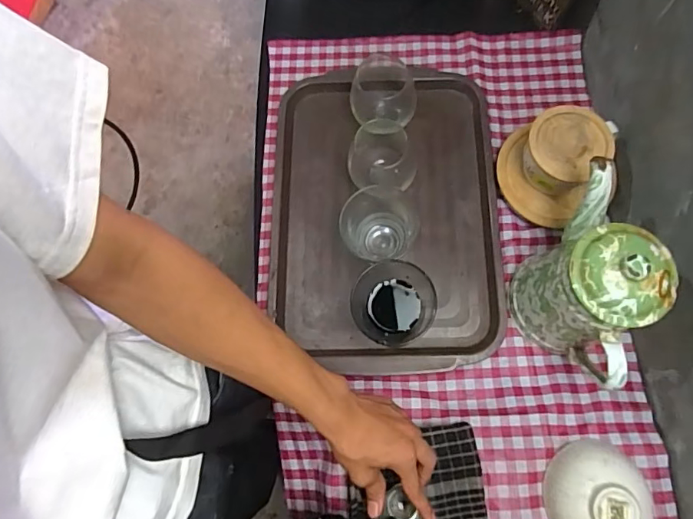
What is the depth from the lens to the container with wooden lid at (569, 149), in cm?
59.4
